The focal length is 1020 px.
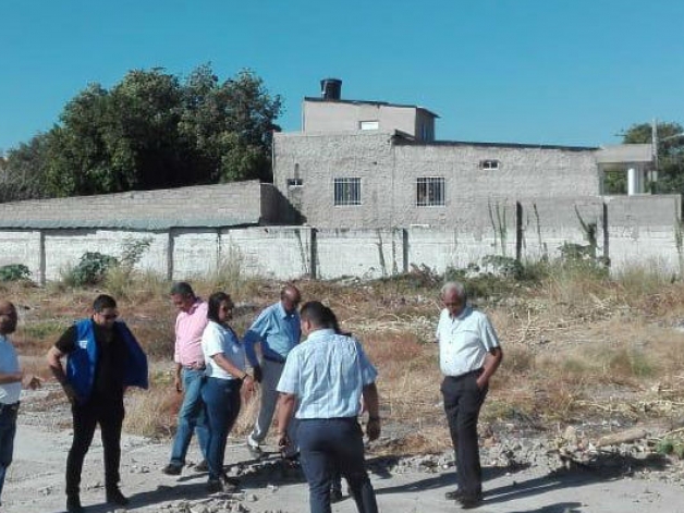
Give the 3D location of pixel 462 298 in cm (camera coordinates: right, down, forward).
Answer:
(89, 31, 755)

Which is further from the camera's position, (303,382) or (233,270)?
(233,270)

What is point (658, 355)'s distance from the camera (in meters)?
14.2

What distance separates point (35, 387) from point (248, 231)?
855 inches

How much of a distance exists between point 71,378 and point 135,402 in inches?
167

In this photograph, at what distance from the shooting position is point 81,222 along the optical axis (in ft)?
107

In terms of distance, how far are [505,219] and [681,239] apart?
5077mm

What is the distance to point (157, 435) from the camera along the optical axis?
33.7 ft

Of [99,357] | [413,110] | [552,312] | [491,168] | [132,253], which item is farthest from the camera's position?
[413,110]

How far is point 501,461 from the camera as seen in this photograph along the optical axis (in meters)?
8.78

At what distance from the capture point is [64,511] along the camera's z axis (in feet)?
24.9

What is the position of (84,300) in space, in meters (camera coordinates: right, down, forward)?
(-6.41, 1.08, 25.24)

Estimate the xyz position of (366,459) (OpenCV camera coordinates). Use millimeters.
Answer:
(218, 1813, 9129)

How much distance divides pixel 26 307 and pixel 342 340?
781 inches

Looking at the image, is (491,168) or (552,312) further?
(491,168)

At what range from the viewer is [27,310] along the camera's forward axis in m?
24.1

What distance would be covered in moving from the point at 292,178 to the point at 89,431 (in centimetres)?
2943

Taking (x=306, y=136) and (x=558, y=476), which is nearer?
(x=558, y=476)

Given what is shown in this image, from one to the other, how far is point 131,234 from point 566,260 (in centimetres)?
1279

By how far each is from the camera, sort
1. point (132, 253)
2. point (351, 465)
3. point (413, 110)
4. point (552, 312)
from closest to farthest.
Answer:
point (351, 465) → point (552, 312) → point (132, 253) → point (413, 110)

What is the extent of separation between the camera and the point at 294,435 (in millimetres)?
7514

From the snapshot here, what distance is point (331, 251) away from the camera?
1128 inches

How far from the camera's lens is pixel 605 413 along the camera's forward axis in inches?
437
